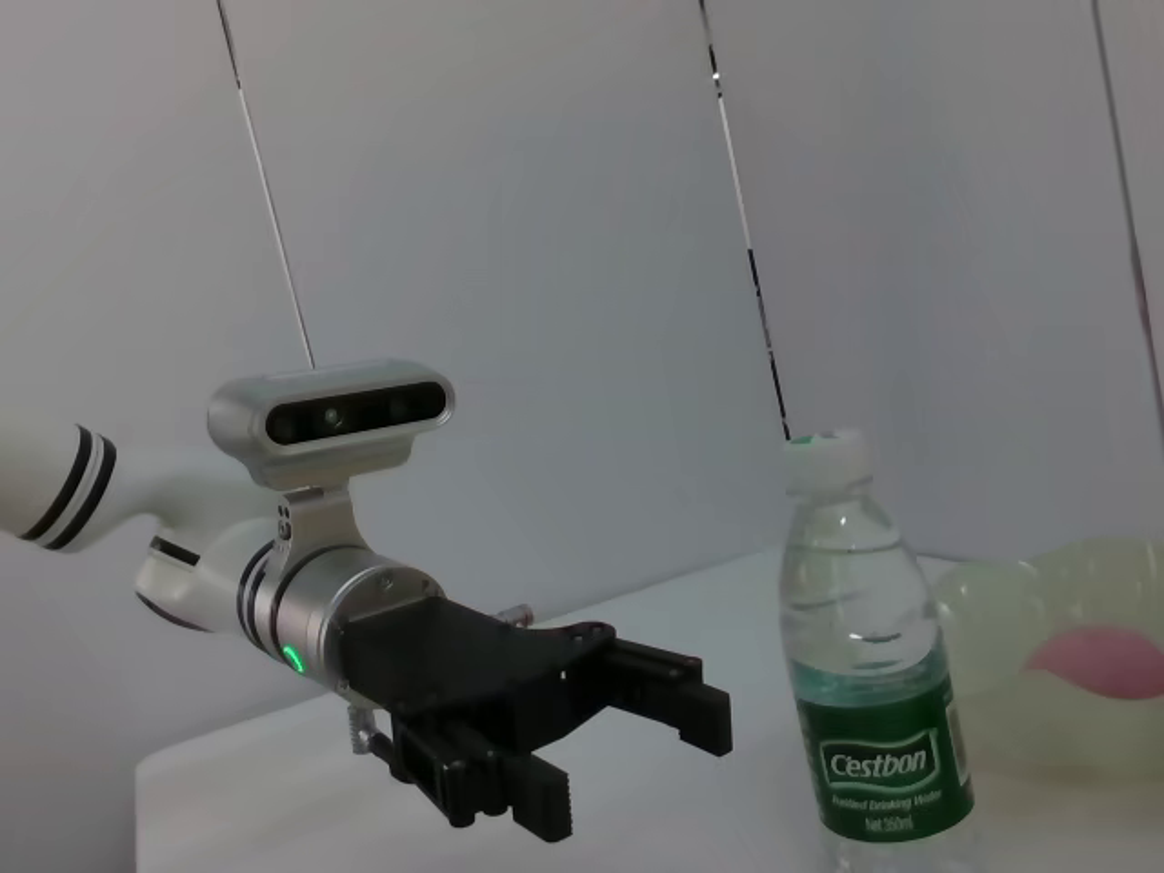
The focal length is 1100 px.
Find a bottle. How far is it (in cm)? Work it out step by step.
Position in the image: (859, 617)
Edge pixels: (789, 674), (943, 644)
Size in pixels = √((943 - 789)² + (674 - 644)²) = 157 px
Actual size ≈ 5.9 cm
Depth = focal length × actual size / size in pixels = 1100 × 5.9 / 157 = 41.3 cm
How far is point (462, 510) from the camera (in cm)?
92.9
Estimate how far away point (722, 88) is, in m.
0.981
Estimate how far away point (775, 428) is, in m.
1.021
